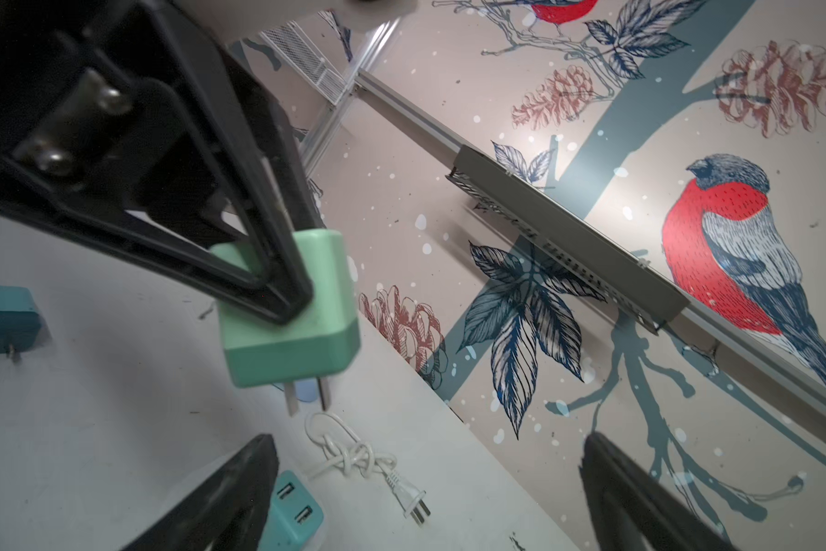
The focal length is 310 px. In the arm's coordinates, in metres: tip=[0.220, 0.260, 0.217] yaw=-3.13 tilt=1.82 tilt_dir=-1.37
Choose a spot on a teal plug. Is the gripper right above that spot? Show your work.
Teal plug: pixel (295, 518)
Going straight down, the gripper lands: below the image
Offset right in the image ≈ -0.001 m
Offset up in the image ≈ 0.082 m
Image right, in the arm's axes = (cos(yaw), sin(yaw)) = (cos(-3.13), sin(-3.13)) = (-1.000, -0.012)
Image up, in the arm's axes = (-sin(yaw), cos(yaw)) = (0.012, -1.000)
Move = offset right · image right + offset up · image up = -0.001 · (-1.000, -0.012) + 0.082 · (0.012, -1.000) = (0.002, -0.082) m
Target = tip + move = (0.220, 0.260) + (0.002, -0.082) = (0.222, 0.178) m
Distance to move = √(0.002² + (-0.082)²) = 0.082 m
Lined up (within 0.02 m)? 0.082 ≥ 0.02, so no
